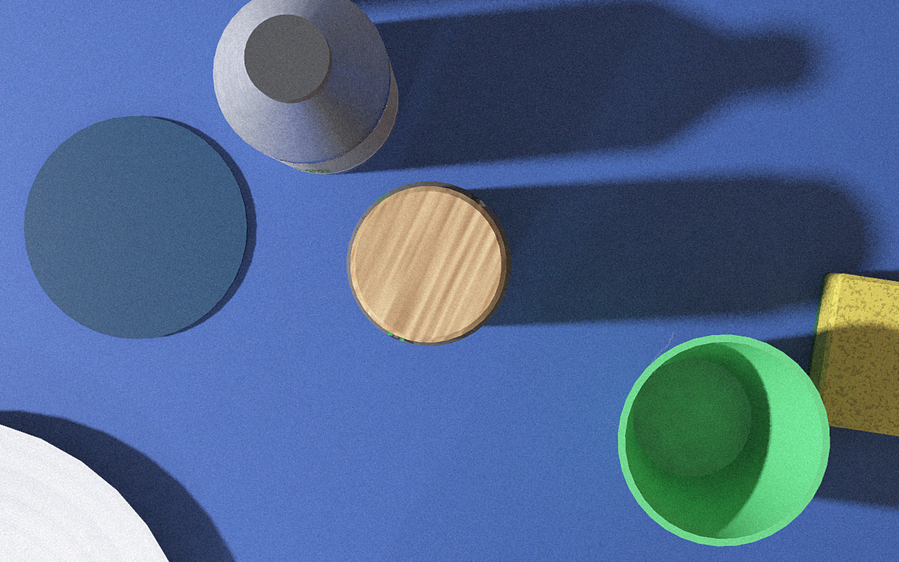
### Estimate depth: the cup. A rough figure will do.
74 cm.

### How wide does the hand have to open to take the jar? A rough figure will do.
6 cm.

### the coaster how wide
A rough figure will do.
10 cm.

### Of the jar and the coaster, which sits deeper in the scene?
The coaster.

